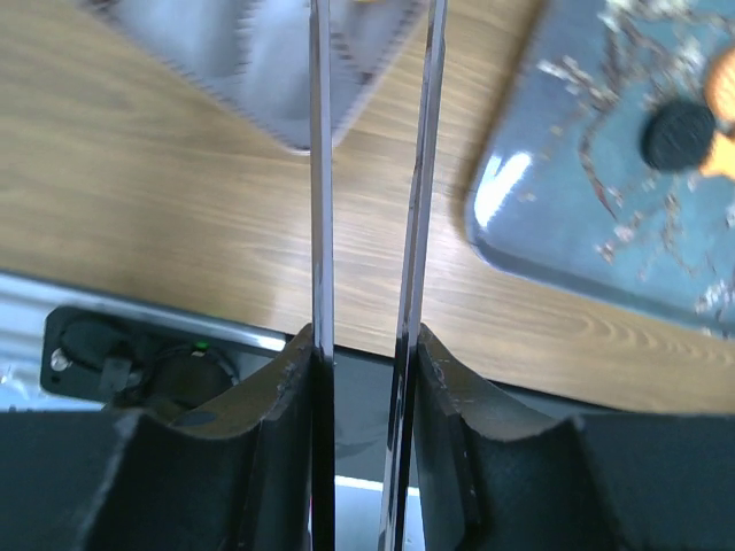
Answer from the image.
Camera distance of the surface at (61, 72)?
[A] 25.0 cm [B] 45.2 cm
A

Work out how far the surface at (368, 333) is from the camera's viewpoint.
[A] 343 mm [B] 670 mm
A

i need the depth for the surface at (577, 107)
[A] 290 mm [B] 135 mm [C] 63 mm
A

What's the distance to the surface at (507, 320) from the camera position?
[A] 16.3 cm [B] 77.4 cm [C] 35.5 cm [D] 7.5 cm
C

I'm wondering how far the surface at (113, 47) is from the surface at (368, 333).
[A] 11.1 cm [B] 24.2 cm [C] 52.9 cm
B

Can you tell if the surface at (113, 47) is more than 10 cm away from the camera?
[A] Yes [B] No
A

